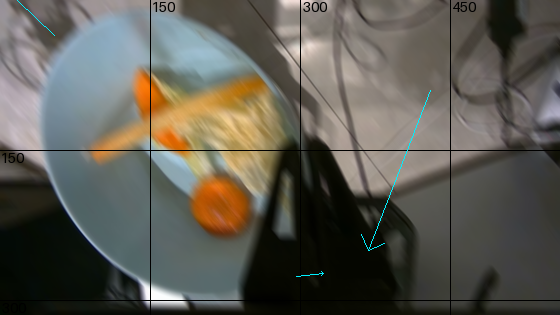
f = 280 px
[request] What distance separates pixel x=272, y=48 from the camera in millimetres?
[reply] 634 mm.
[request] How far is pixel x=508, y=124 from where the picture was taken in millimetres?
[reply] 666 mm.
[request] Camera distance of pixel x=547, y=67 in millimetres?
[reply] 591 mm.
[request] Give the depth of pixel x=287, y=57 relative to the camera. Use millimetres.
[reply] 644 mm.
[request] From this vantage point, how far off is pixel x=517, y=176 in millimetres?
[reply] 672 mm.
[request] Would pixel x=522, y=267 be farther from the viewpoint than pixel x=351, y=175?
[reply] No.
